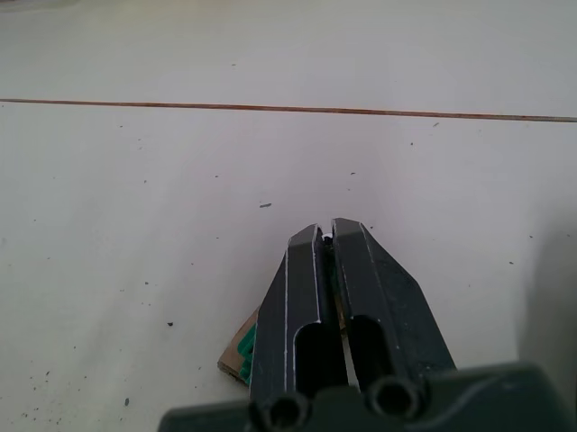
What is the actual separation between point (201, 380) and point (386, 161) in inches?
3.61

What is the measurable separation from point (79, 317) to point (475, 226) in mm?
123

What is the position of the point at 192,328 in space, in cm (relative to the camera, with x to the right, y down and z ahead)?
(-2.7, 3.2, 9.9)

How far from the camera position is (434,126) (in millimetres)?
136

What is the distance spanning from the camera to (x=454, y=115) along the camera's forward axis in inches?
5.49

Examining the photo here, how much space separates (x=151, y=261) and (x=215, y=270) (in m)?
0.02

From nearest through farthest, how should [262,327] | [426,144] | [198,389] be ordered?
[262,327], [198,389], [426,144]

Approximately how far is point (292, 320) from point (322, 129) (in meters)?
0.09

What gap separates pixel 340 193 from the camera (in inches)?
4.71

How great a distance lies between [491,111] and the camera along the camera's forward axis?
0.14m

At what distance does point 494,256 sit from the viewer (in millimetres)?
103

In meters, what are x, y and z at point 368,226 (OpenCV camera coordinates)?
(0.025, 0.004, 0.111)

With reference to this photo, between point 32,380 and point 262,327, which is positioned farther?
point 32,380

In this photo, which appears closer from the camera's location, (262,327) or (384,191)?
(262,327)

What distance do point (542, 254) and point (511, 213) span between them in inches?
0.59

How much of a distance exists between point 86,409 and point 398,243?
0.317ft

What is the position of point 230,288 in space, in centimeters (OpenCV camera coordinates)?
(-1.7, 2.2, 10.4)

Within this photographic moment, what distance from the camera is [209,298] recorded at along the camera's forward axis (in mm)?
103

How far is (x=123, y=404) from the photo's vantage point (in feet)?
0.30

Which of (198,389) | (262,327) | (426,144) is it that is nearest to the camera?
(262,327)

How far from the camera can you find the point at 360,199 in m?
0.12

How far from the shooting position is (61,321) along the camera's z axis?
0.342 ft
